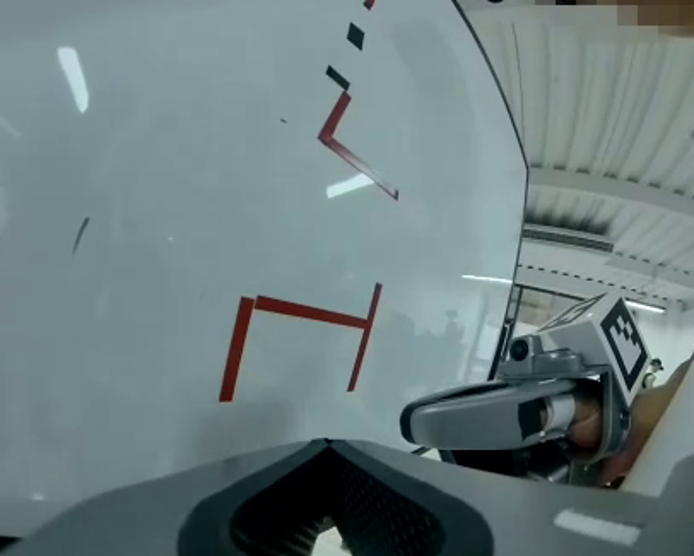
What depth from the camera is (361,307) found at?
0.868 ft

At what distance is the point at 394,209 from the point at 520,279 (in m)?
5.03

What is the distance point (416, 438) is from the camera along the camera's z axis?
129mm

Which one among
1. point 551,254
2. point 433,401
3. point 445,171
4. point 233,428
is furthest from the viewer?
point 551,254

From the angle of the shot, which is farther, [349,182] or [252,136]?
[349,182]

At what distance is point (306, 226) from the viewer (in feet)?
0.68

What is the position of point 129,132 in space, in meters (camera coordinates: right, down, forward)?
(-0.121, -0.089, 0.113)

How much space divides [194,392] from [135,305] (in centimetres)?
7.2

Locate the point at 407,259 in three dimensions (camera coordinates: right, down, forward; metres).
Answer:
(0.074, -0.024, 0.314)

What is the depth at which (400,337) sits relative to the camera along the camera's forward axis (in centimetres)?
32.5

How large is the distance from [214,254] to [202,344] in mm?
62

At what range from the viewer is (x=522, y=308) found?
444.1 centimetres

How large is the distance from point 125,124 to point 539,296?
5597 mm

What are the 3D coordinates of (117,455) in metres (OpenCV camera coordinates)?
(-0.153, 0.113, 0.108)

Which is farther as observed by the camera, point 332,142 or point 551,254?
point 551,254

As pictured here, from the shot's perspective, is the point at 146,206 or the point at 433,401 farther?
the point at 433,401

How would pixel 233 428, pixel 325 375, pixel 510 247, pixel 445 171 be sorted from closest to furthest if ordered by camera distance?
pixel 233 428 → pixel 325 375 → pixel 445 171 → pixel 510 247

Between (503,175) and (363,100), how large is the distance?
511mm

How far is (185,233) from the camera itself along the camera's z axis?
143mm

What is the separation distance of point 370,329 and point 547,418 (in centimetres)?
18.7

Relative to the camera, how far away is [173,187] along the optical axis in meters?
0.14

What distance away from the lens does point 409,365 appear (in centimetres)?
35.0

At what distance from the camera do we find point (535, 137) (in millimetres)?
1897
